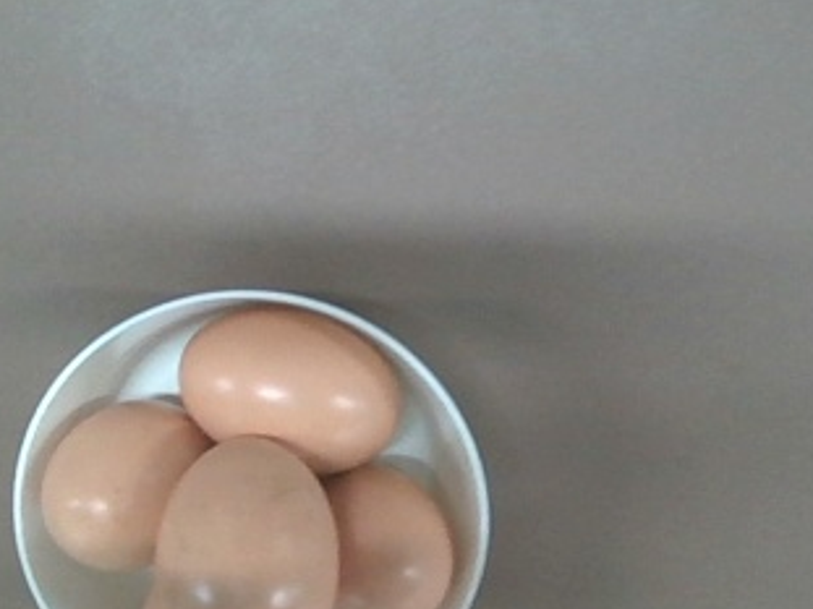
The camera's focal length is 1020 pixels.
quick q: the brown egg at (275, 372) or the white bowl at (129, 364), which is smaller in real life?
The brown egg
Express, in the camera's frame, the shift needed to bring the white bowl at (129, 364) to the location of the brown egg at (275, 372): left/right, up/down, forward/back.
0.040 m right, then 0.002 m down, then 0.021 m back
